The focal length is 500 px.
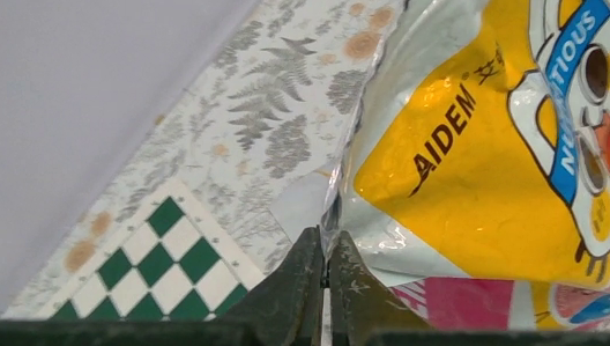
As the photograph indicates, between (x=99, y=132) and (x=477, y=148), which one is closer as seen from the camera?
(x=477, y=148)

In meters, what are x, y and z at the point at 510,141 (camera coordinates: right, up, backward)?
(0.067, 0.010, -0.159)

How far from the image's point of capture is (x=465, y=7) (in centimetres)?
14.5

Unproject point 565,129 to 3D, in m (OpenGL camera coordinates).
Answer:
(0.095, 0.016, -0.175)

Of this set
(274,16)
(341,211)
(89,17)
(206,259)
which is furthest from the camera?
(274,16)

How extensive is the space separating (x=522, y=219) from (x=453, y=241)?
31mm

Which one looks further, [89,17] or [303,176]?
[89,17]

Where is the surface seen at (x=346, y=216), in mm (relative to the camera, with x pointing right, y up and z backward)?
(12, -12, -139)

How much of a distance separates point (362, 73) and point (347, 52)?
0.04m

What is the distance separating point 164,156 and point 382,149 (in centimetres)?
47.6

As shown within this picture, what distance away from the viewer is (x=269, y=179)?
50.2 centimetres

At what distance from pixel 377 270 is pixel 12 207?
1.725 ft

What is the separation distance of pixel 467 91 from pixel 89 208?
0.54 m

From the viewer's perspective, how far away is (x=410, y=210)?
0.14 metres

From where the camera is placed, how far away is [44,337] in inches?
1.37

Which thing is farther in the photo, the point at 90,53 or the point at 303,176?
the point at 90,53

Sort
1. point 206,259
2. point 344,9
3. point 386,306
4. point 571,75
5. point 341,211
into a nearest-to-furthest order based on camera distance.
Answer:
point 386,306 < point 341,211 < point 571,75 < point 206,259 < point 344,9

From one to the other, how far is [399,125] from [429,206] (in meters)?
0.03

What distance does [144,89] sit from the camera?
0.61 metres

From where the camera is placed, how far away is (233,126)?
1.837ft

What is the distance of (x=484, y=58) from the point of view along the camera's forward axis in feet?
0.51

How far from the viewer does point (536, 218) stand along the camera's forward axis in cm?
16.5

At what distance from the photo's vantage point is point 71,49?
53.0 centimetres
